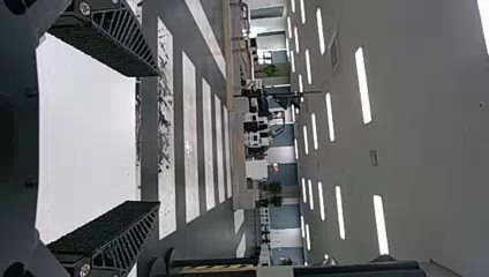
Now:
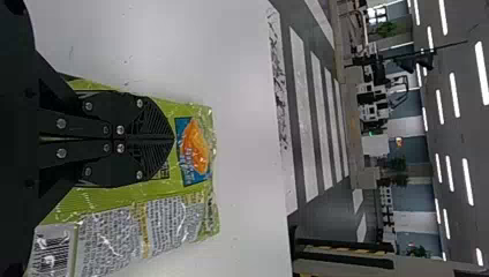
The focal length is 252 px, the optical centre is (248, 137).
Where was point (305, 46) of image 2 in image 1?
[196, 72]
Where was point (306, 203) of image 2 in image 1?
[185, 224]
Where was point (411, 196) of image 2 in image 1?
[284, 215]
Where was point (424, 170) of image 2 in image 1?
[294, 192]
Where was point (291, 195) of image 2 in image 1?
[169, 216]
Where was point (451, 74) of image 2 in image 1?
[312, 114]
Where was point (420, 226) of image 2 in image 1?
[289, 241]
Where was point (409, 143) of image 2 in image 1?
[284, 169]
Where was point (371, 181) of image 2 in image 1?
[251, 202]
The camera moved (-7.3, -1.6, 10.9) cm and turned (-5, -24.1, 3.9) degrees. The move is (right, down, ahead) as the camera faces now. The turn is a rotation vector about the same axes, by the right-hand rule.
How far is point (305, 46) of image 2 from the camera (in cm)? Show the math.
Same point in image 1: (196, 72)
Lens distortion: small
Corrected for the turn = (196, 72) rotated by (5, 24.1, -3.9) degrees = (298, 48)
Shift in x = 298 − 305 = -7 px, too small to triangulate
Depth by eye ≈ 376.1 cm
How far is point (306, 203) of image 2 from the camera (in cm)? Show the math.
Same point in image 1: (185, 224)
Lens distortion: small
Corrected for the turn = (185, 224) rotated by (5, 24.1, -3.9) degrees = (298, 199)
Shift in x = 298 − 306 = -8 px, too small to triangulate
Depth by eye ≈ 302.6 cm
